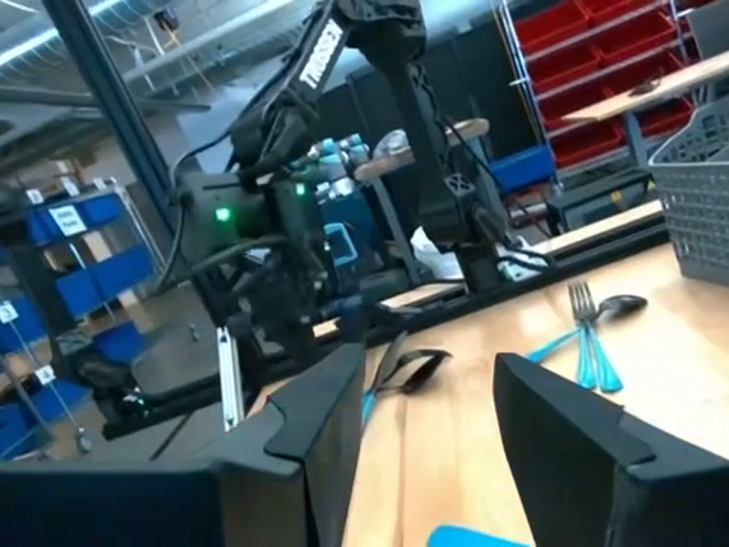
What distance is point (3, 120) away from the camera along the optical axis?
4201mm

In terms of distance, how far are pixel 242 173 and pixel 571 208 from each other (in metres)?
2.104

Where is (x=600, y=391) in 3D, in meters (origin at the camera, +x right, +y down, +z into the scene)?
(0.200, 0.100, 0.406)

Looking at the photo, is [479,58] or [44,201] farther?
[479,58]

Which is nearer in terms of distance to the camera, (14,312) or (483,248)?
(483,248)

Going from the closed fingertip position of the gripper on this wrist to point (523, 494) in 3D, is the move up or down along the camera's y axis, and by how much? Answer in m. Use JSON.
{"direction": "down", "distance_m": 0.021}

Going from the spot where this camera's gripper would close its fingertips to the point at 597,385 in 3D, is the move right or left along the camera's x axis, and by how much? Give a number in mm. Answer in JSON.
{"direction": "right", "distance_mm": 185}

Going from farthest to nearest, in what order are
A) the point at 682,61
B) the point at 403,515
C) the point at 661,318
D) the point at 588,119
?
the point at 682,61, the point at 588,119, the point at 661,318, the point at 403,515

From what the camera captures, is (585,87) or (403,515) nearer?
(403,515)

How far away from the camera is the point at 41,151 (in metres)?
4.464

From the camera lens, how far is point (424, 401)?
0.507 meters

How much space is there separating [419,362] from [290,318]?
0.172 metres

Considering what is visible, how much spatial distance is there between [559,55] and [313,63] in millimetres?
3793

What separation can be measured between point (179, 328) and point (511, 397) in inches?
167.17

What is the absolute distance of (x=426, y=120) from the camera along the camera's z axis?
0.608 metres

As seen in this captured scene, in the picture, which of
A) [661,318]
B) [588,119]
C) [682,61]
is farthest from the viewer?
[682,61]

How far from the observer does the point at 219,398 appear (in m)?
0.743

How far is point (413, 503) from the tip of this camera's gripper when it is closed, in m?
0.312

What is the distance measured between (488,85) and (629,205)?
2.095 m

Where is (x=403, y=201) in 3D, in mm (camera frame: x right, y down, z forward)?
(216, -397, 2712)

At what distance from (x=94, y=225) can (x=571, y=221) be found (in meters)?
3.297

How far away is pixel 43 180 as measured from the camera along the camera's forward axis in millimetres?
3530

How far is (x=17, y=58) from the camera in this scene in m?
3.808

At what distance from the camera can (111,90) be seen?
0.627 metres

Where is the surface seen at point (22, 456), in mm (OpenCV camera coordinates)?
(-1976, 1058, 2908)

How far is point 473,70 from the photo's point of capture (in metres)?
3.846

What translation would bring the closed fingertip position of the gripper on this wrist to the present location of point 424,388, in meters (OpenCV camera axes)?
(0.050, 0.106, 0.425)
